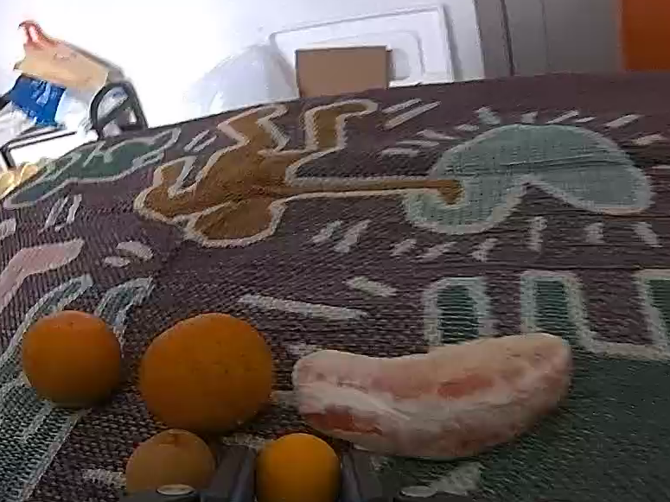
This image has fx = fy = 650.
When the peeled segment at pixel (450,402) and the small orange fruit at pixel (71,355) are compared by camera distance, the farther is the small orange fruit.
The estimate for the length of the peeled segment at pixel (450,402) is 0.080 metres.
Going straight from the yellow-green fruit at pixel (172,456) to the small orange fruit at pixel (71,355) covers 0.072 metres.
